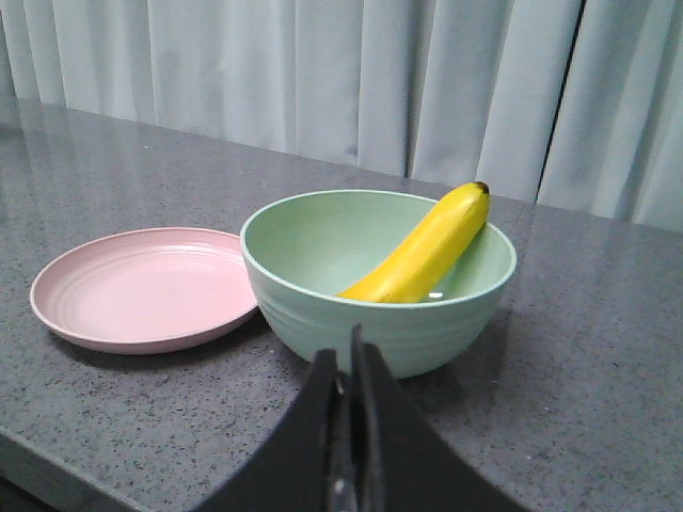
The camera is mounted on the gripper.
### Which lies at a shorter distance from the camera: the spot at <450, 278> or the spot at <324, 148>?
spot at <450, 278>

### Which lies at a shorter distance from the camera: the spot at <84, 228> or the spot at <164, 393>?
spot at <164, 393>

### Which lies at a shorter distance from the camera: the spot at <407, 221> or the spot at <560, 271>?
spot at <407, 221>

